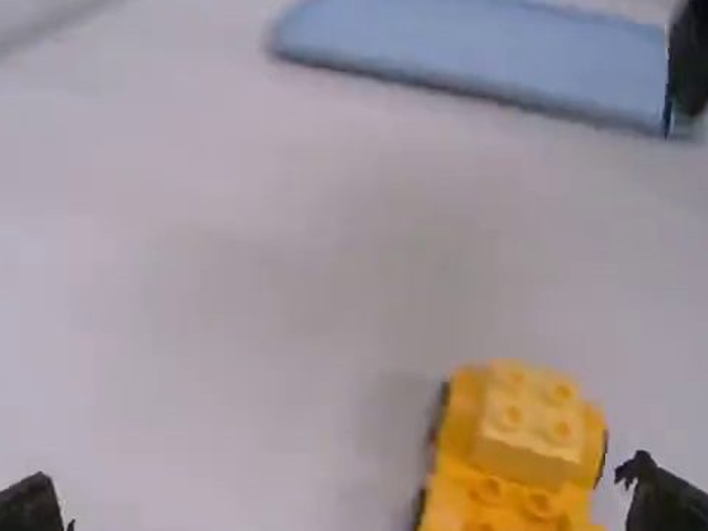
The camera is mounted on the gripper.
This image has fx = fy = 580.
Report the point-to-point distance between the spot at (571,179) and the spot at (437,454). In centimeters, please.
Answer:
26.1
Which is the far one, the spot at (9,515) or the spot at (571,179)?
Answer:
spot at (571,179)
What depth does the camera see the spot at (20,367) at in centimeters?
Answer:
23.0
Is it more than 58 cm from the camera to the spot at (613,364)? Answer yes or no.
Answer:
No.
